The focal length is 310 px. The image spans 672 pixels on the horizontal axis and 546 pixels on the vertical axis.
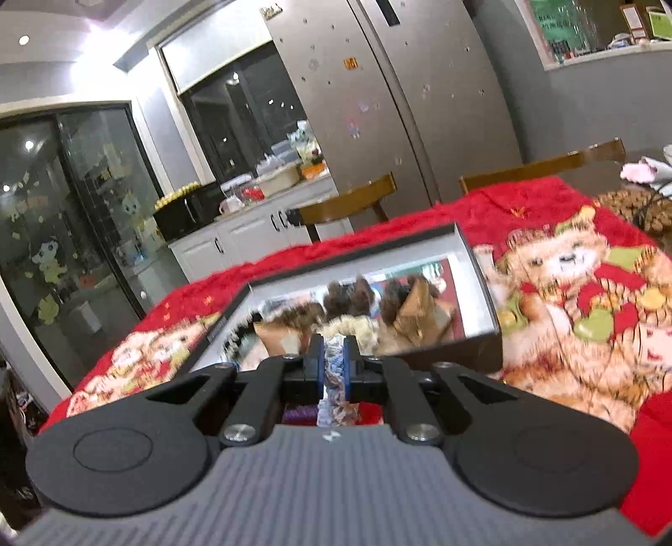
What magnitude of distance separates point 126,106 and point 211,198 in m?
1.25

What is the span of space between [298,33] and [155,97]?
5.349 feet

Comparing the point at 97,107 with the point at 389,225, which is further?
the point at 97,107

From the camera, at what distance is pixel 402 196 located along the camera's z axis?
1418 millimetres

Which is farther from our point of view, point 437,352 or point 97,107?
point 97,107

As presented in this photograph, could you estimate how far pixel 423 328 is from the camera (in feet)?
0.77

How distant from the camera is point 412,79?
1.19 metres

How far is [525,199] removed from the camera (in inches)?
16.56

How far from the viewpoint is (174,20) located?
5.500 ft

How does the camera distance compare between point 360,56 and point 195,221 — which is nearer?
point 360,56

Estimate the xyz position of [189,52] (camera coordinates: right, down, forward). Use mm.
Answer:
(-1155, -1722, 1887)

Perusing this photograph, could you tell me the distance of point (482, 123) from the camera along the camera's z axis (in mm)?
1218

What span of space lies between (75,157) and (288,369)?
2364 millimetres

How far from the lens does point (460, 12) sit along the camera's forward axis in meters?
1.00

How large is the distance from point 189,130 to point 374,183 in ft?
6.11

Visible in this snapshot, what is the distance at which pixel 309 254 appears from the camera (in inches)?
22.92

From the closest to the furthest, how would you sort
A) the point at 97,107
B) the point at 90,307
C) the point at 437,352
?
the point at 437,352 < the point at 90,307 < the point at 97,107

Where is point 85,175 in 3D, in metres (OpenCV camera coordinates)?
(-1.696, -0.626, 1.582)

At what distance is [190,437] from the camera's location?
5.0cm

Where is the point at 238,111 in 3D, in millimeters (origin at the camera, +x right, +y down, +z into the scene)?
(-727, -1204, 2136)

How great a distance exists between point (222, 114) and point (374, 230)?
218.4cm

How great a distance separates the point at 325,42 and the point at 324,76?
0.17 m

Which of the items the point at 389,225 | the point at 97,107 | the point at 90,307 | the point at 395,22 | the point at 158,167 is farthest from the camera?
the point at 158,167
